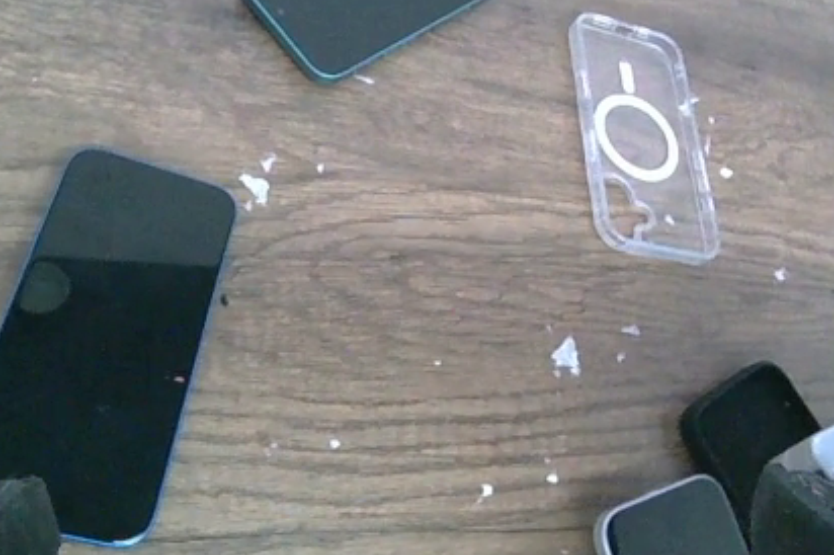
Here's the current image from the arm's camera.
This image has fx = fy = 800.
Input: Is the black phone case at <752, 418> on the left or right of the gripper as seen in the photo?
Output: For the black phone case at <752, 418>, it's right.
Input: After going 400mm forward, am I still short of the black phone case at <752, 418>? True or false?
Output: false
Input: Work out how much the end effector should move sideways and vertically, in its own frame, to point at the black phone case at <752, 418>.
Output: You'd move 174mm right and 176mm down.
